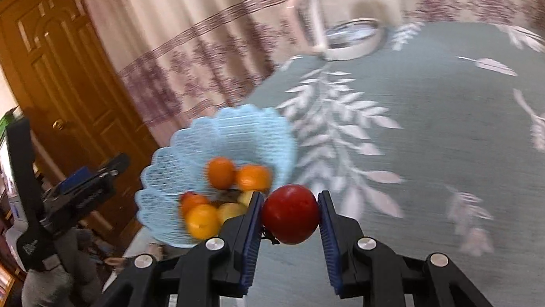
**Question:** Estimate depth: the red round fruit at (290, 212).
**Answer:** Looks like 10.4 cm.

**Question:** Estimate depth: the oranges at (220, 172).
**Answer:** Looks like 26.4 cm.

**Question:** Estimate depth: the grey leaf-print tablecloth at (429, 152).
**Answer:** Looks like 23.0 cm.

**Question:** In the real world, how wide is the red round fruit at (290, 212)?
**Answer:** Close to 2.7 cm.

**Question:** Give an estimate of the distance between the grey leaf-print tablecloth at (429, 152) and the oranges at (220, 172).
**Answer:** Estimated: 23.3 cm.

